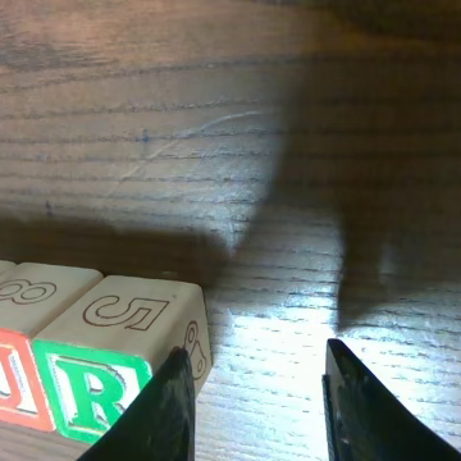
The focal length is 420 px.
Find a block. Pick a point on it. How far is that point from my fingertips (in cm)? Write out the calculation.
Where the fingertips would meet: pixel (246, 381), depth ≈ 9.5 cm
Block: pixel (110, 339), depth ≈ 8.7 cm
Ahead = object depth - fingertip depth = 8.7 - 9.5 = -0.8 cm
Right of the fingertips ≈ -2.9 cm
Down from the fingertips ≈ -1.1 cm
Distance = √(ahead² + right² + down²) = √((-0.8)² + (-2.9)² + (-1.1)²) = 3.2 cm
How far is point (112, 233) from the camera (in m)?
0.112
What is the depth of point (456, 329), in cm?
9.5
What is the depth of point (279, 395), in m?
0.117
